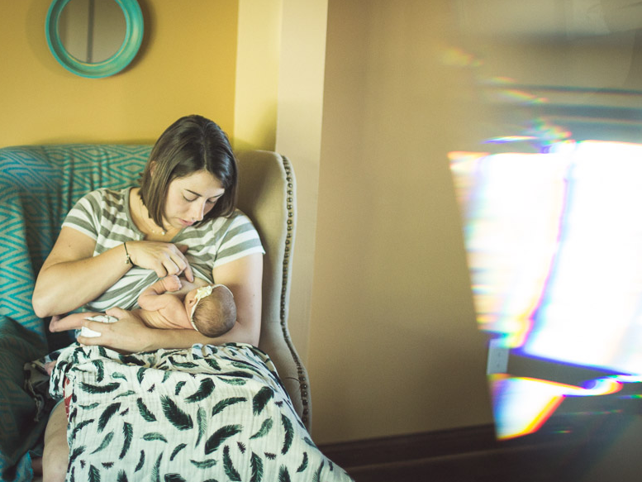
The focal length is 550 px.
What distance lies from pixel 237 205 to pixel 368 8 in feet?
2.68

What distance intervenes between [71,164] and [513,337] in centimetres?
171

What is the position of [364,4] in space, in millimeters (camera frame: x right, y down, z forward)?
(146, -788, 1821)

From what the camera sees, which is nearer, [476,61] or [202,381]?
[202,381]

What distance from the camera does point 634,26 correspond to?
6.70ft

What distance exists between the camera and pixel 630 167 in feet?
6.93

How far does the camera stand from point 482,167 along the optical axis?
2.05 m

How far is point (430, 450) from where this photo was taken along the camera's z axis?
6.98 feet

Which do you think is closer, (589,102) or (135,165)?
(135,165)

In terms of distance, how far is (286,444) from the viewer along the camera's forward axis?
976mm

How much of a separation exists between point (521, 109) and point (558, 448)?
1.33 meters

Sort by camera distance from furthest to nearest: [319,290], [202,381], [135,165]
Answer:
[319,290]
[135,165]
[202,381]

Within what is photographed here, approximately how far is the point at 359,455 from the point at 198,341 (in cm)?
106

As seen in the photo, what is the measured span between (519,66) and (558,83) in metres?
0.18

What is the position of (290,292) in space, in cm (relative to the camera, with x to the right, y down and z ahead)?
(-10, 16, 175)

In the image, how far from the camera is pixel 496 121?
2035 mm

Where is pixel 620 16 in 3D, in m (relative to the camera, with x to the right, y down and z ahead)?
(1.10, -0.83, 2.03)

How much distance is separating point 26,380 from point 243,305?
1.72 feet

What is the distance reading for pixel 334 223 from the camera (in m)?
1.92

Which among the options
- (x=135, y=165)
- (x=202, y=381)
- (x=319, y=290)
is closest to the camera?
(x=202, y=381)

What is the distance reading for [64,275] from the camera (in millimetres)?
1281

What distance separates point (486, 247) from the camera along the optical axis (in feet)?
6.86

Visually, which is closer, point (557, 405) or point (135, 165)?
point (135, 165)
